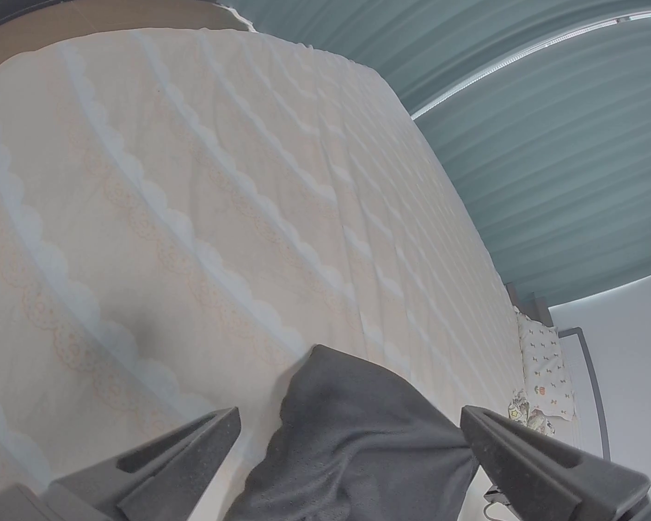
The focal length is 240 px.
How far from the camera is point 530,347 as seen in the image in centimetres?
107.5

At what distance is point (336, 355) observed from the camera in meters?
0.17

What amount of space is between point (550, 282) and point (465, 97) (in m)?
1.48

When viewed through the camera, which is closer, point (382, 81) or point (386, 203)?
point (386, 203)

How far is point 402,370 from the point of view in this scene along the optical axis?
0.24 metres

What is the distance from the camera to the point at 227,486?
0.10 meters

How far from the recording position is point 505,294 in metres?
1.17

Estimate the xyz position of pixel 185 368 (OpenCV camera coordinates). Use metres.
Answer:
(-0.079, 0.057, 0.115)

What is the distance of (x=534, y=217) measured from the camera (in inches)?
48.14

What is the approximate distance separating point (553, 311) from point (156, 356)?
2344mm

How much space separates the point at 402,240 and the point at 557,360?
162.5 centimetres

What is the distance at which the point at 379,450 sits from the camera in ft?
0.50

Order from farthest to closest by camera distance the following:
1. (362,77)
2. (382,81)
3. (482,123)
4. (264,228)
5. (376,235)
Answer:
(482,123)
(382,81)
(362,77)
(376,235)
(264,228)

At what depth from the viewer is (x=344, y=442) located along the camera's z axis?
132mm

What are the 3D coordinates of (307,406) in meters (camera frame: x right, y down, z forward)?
(-0.014, 0.096, 0.140)

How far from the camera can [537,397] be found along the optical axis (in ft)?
2.74

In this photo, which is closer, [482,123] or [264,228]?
[264,228]

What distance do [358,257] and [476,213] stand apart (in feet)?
4.98

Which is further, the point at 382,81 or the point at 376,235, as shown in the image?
the point at 382,81

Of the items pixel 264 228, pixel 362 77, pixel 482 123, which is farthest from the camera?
pixel 482 123

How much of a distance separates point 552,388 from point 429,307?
4.478ft

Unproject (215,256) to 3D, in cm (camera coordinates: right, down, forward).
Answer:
(-7.3, -0.4, 15.5)

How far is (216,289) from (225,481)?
11.6 cm
